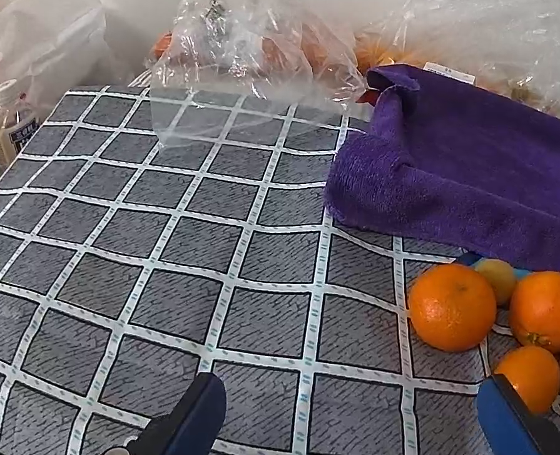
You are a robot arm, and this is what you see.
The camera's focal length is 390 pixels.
Quick check: how far is the surface at x=32, y=397 from the surface at x=130, y=424, in millimetres? Return JSON.
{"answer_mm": 48}
Is the surface at x=410, y=181 or is the surface at x=124, y=196 the farther one from the camera? Return JSON.
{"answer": "surface at x=124, y=196"}
The surface at x=426, y=111 — depth, in millimetres? Return JSON.
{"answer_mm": 325}
Please report the distance between the lens and the surface at x=312, y=277. Use millimetres. Return JSON.
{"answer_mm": 181}
Could you work out the distance between the surface at x=81, y=362 and the surface at x=312, y=277, in millimetres? Return JSON.
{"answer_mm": 114}
Along the viewing direction, how far away is the surface at x=81, y=362, in millimetres? Return JSON.
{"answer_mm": 141}
